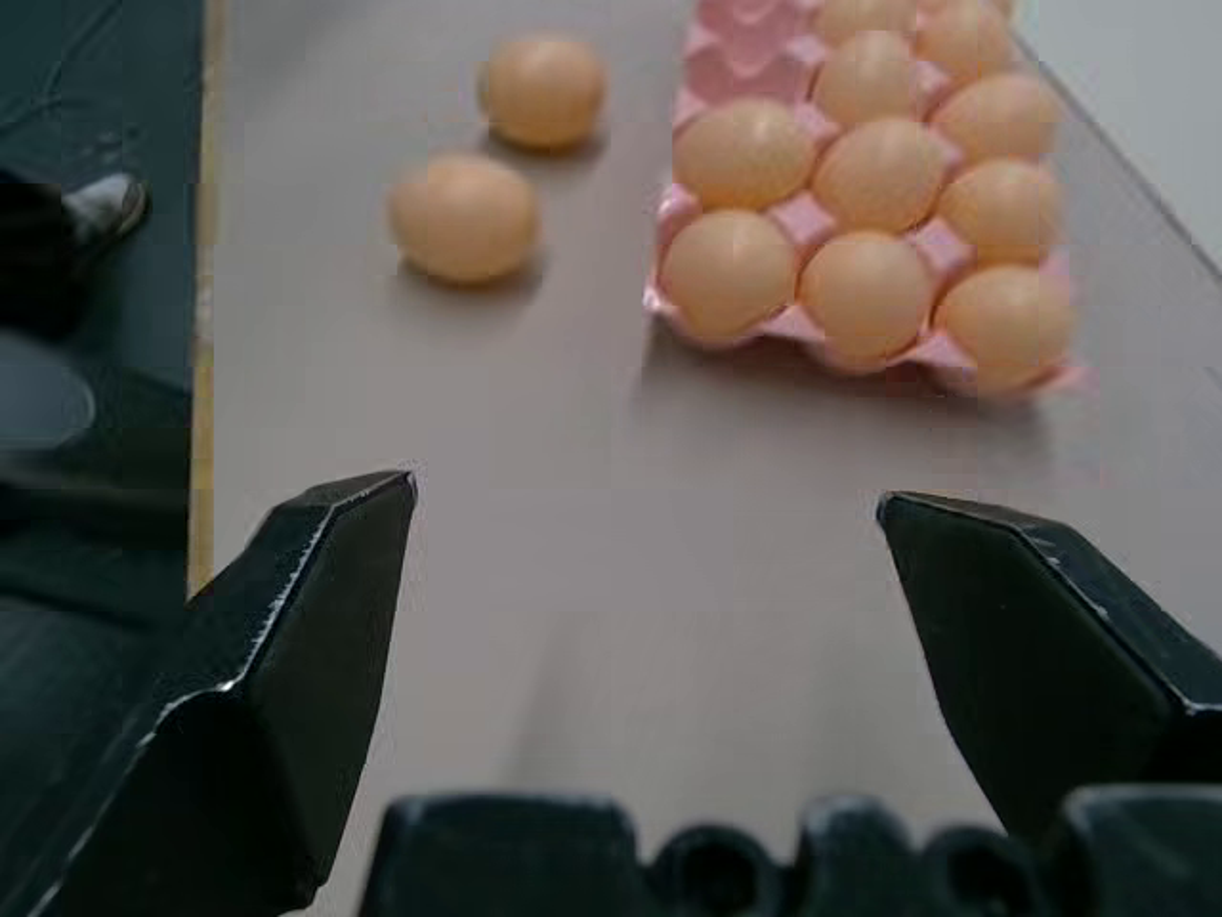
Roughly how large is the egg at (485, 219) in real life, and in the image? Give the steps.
Actual size: about 4.7 cm
Edges: (390, 219), (539, 219)
Size in pixels = 539 - 390 = 149 px
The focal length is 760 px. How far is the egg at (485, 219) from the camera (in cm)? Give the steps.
Depth = focal length * actual size / size in pixels = 760 * 4.7 / 149 = 24.0 cm
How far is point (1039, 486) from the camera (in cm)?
22.5
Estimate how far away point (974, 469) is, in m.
0.228
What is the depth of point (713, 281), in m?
0.220
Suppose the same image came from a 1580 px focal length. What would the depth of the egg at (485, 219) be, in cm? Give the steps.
Depth = focal length * actual size / size in pixels = 1580 * 4.7 / 149 = 49.8 cm
